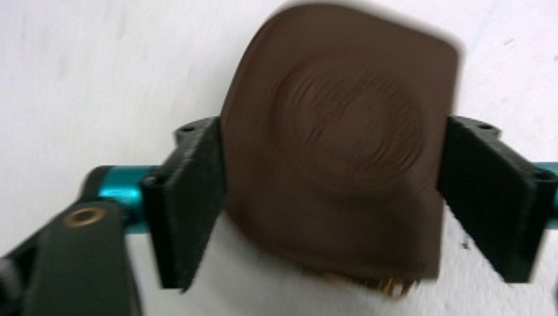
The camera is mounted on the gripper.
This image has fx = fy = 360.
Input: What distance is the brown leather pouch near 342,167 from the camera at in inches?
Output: 4.6 inches
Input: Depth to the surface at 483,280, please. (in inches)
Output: 5.1 inches
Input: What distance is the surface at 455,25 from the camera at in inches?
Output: 6.9 inches
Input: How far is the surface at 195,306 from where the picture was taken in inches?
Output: 4.9 inches
